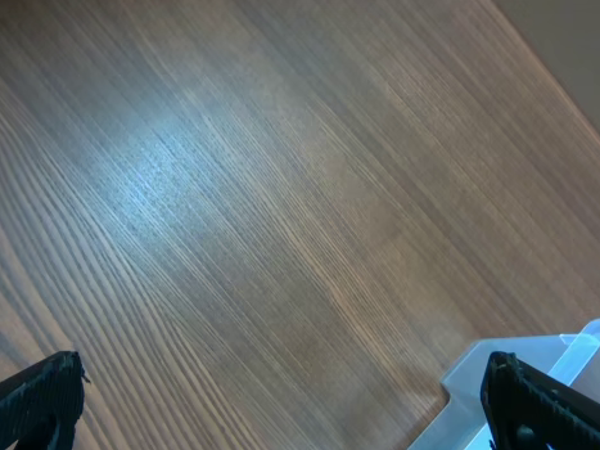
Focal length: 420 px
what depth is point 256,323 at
358 millimetres
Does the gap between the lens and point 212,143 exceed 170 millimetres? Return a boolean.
True
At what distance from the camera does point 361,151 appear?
415 millimetres
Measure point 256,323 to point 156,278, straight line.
93 millimetres
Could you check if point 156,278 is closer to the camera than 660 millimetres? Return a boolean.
True
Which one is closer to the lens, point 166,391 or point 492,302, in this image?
Point 166,391
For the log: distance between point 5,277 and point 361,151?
330 millimetres
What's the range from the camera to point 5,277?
322 millimetres
